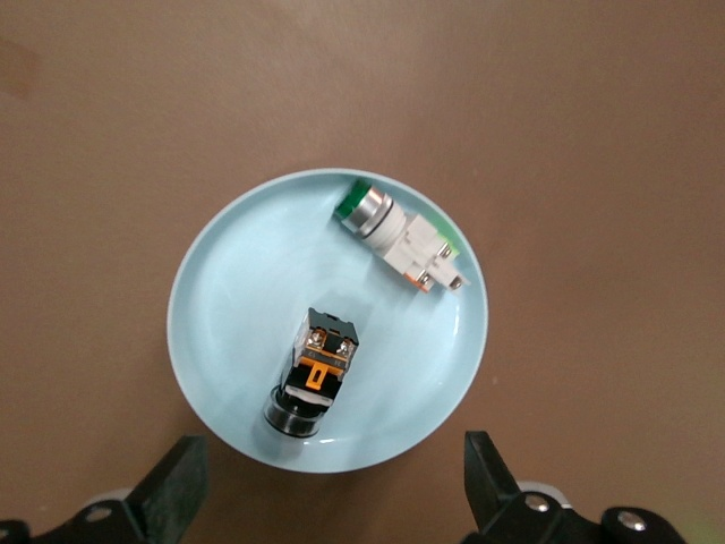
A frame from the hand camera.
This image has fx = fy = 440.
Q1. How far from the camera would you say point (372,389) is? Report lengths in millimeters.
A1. About 281 mm

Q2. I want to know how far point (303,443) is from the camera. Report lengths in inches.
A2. About 10.9 in

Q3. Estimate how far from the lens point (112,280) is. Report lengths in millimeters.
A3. About 245 mm

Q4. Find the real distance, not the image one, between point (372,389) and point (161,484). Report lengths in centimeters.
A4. About 17.5 cm

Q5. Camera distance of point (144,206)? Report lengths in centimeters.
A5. About 23.9 cm

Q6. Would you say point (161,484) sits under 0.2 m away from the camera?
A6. Yes

